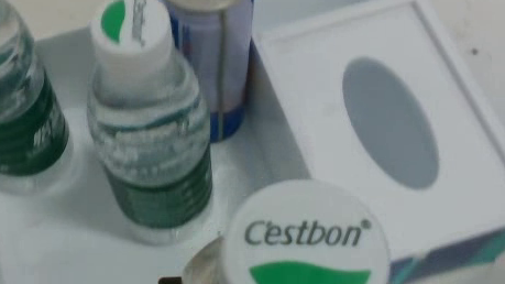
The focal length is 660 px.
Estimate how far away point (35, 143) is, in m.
0.39
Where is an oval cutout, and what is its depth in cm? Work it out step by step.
Pixel: (392, 120)
Endpoints: (354, 61), (425, 186)
Size in the image = sqrt((425 - 354)^2 + (186 - 61)^2) = 144 px
True size ≈ 8.3 cm
Depth = focal length * true size / size in the image = 660 * 8.3 / 144 = 38.0 cm
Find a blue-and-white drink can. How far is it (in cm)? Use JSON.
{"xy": [209, 50], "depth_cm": 35.7}
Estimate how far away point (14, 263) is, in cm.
42.4
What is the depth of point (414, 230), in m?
0.34
